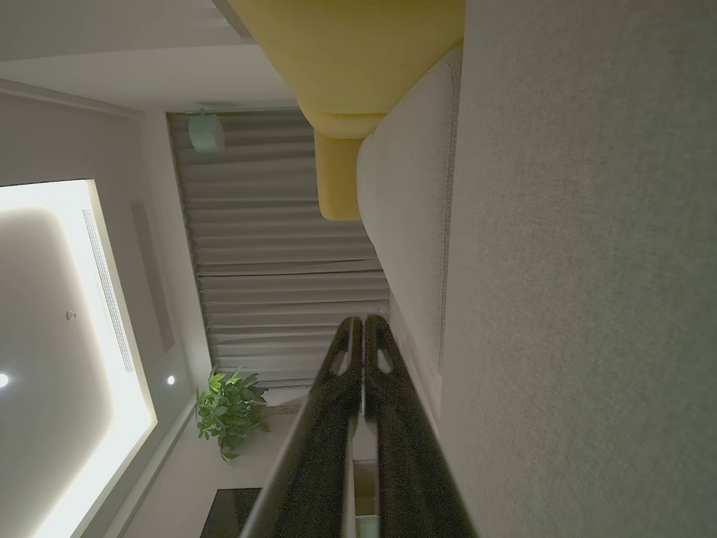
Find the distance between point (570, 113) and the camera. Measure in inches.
7.0 in
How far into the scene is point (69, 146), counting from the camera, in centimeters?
259.2 cm
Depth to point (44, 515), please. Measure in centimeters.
219.0 cm
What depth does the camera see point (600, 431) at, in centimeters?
15.6 cm
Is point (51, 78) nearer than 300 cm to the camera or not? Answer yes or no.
yes
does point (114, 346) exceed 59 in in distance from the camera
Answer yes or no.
yes
